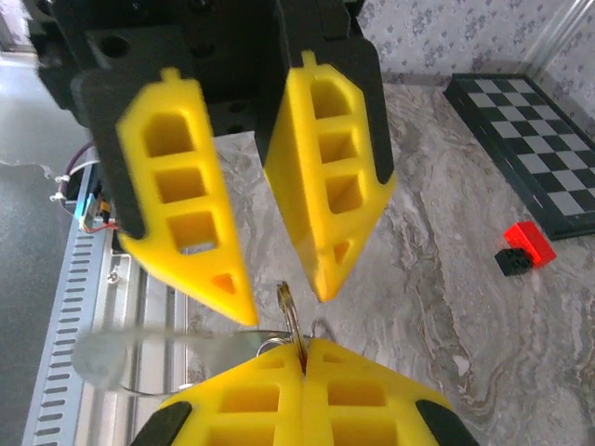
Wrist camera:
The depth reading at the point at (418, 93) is 0.703 m.
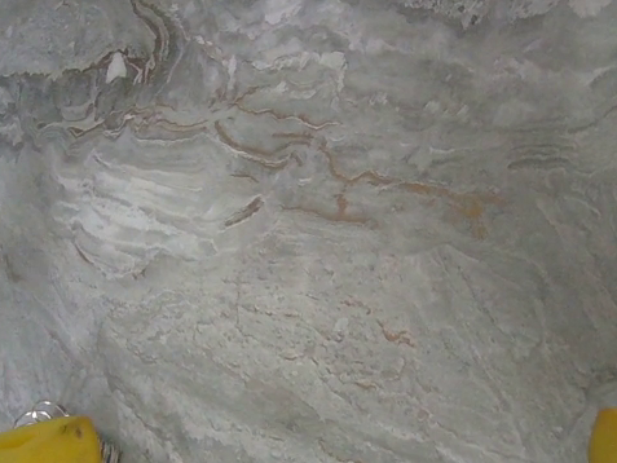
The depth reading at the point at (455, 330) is 0.156 m.
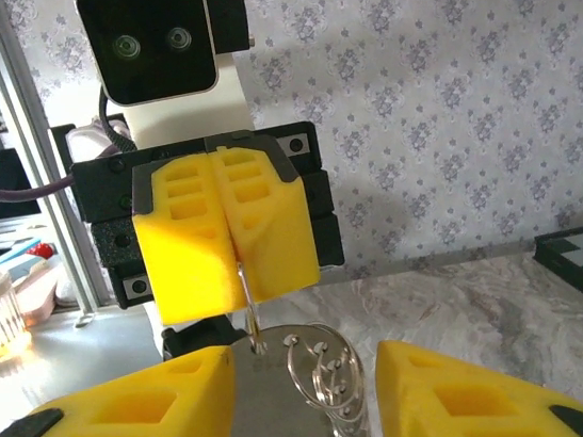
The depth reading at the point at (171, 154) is 0.166 m.
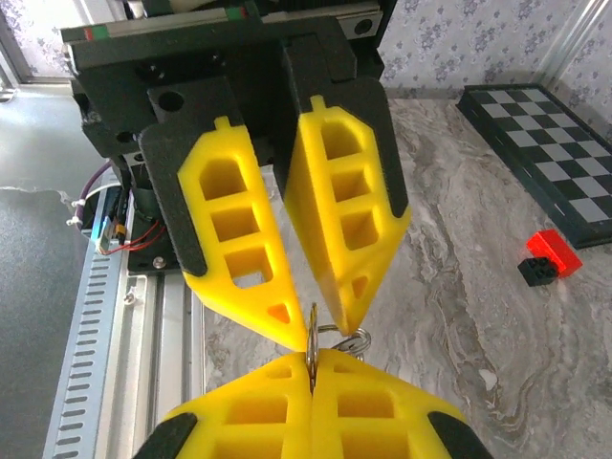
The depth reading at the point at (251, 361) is 0.375 m.
